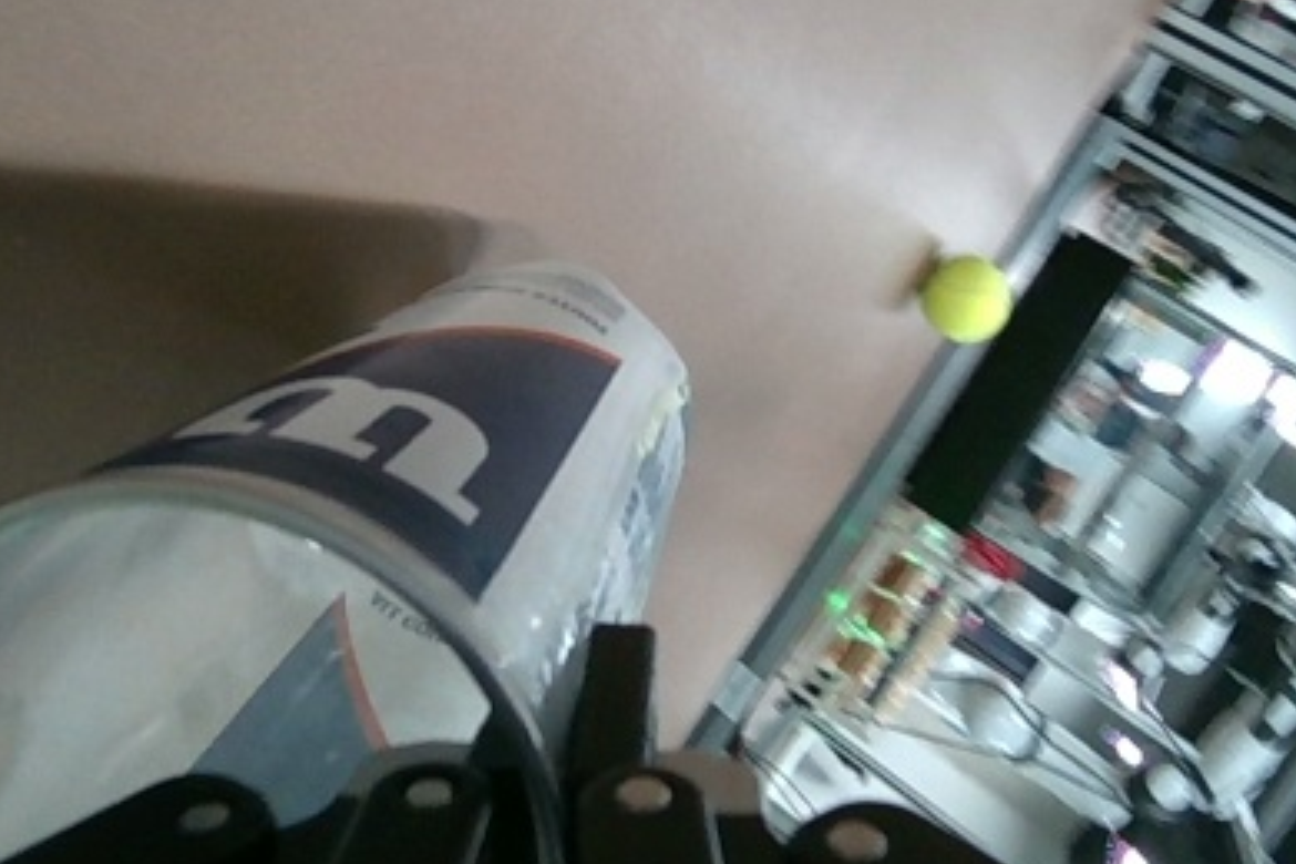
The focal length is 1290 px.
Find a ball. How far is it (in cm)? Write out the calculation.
Position in the image: (965, 297)
Edge pixels: (944, 332), (991, 263)
Size in the image = sqrt((991 - 944)^2 + (332 - 263)^2) = 83 px
True size ≈ 6.4 cm
Distance = focal length * true size / size in the image = 1290 * 6.4 / 83 = 99.5 cm
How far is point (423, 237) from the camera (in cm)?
29.2
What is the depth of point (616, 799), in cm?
11.8
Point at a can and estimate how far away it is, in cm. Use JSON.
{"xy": [367, 559], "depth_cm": 12.4}
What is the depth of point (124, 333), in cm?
22.1
